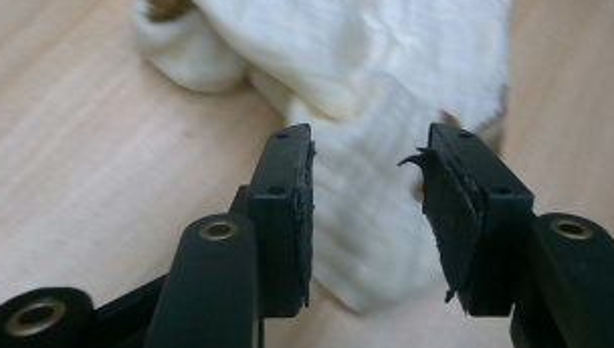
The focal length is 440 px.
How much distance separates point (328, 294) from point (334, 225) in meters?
0.022

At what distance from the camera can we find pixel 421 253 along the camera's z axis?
13.7 centimetres

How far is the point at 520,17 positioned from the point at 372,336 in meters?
0.167

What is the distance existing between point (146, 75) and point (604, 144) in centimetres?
19.0

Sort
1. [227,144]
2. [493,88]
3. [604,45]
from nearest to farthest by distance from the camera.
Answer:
[227,144] → [493,88] → [604,45]

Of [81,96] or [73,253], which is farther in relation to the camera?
[81,96]

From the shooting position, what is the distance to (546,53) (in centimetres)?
19.8

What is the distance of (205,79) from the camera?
0.517 ft

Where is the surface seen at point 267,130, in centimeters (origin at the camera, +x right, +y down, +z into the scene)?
(-1.4, -1.6, 16.1)

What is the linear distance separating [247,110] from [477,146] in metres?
0.093

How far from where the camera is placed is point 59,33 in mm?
166

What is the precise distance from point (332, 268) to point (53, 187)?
0.298 feet

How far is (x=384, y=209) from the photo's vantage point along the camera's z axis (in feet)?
0.443

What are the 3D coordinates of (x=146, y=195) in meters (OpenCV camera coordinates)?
(-0.051, 0.007, 0.145)

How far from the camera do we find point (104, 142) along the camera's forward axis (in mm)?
150

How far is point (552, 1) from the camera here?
0.702 feet

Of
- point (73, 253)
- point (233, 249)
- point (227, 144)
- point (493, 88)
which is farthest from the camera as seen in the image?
point (493, 88)

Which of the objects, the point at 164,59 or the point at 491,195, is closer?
the point at 491,195

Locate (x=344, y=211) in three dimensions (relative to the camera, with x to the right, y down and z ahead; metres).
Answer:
(0.012, 0.011, 0.134)

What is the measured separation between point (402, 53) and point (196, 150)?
0.088 meters

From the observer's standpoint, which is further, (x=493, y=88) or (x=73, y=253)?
(x=493, y=88)

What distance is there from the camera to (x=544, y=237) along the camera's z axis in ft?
0.221

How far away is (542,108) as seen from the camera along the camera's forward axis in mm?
184
